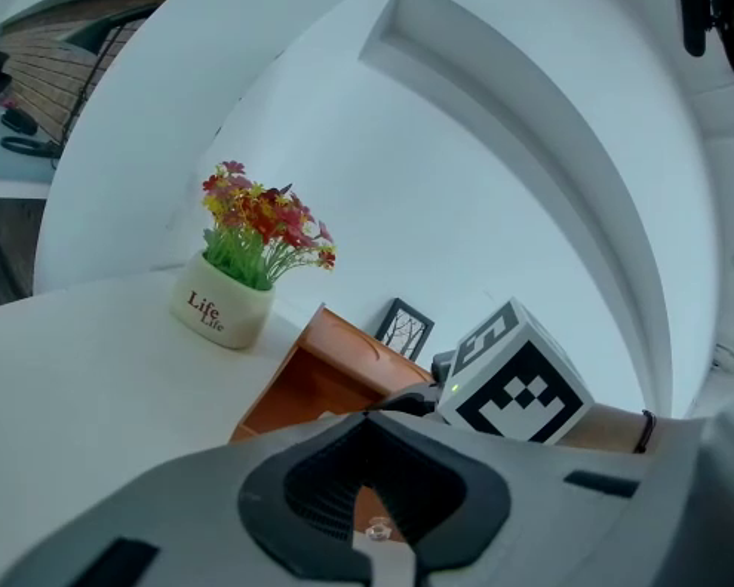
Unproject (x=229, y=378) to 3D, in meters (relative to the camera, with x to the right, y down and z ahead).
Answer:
(-0.140, 0.086, 0.196)

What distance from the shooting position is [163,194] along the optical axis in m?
0.23

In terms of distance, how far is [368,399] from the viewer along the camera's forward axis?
24.4 centimetres

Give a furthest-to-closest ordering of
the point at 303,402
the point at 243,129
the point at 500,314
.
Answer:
1. the point at 243,129
2. the point at 303,402
3. the point at 500,314

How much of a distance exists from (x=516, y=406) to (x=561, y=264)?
0.68 metres

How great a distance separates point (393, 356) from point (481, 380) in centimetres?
26.2

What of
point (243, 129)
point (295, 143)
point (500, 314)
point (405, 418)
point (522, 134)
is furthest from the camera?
point (522, 134)

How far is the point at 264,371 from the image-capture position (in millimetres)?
242

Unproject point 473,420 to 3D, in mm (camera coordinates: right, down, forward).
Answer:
(54, 63, 96)

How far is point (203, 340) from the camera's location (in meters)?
0.22

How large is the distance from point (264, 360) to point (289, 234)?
6.27 inches

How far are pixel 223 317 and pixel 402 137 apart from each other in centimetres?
48.5

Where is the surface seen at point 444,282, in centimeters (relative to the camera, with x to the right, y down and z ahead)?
(17.8, -2.7, 50.4)

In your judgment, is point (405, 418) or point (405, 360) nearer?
point (405, 418)

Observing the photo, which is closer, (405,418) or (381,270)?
(405,418)

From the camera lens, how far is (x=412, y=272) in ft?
1.61

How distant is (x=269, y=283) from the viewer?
25.7 cm

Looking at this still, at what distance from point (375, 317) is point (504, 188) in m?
0.45

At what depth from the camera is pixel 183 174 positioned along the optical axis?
23.3 centimetres

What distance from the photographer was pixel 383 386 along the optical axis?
23.9 centimetres

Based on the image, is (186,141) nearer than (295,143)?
Yes

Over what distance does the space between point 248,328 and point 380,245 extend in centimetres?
32.0

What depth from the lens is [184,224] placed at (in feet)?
0.92
